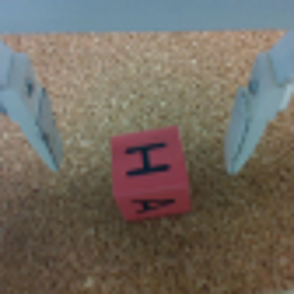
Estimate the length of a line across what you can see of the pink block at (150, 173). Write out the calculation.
Real size ≈ 3.2 cm
Edges: (114, 179), (184, 168)
Size in the image = √((184 − 114)² + (179 − 168)²) = 71 px
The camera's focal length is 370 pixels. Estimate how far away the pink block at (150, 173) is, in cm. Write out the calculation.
Distance from the camera = focal length × real size ÷ size in the image = 370 × 3.2 ÷ 71 = 16.7 cm
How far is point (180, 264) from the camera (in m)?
0.180
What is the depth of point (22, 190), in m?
0.209
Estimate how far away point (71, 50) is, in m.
0.264
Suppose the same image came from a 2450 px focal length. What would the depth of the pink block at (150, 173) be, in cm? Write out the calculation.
Distance from the camera = focal length × real size ÷ size in the image = 2450 × 3.2 ÷ 71 = 110.4 cm
